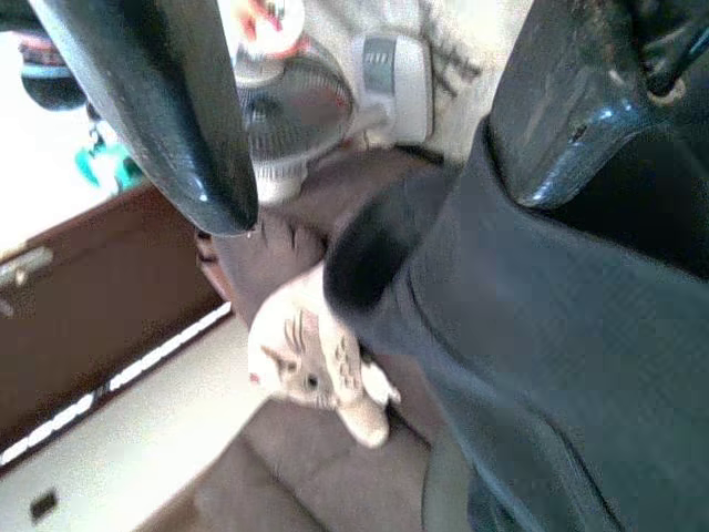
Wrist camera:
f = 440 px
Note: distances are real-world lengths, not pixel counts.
How far does point (x=656, y=293) sit from point (x=544, y=272)?
Answer:
1.8 centimetres.
Which has the larger depth value, point (x=656, y=293) or point (x=316, y=248)?
Answer:
Point (x=316, y=248).
At what distance from the camera does point (x=512, y=132) appear?
Answer:
8.0 centimetres.
Tell me if point (x=359, y=378) is beyond 200 centimetres from the camera. Write 1 for yes and 0 for no.
Answer:
0
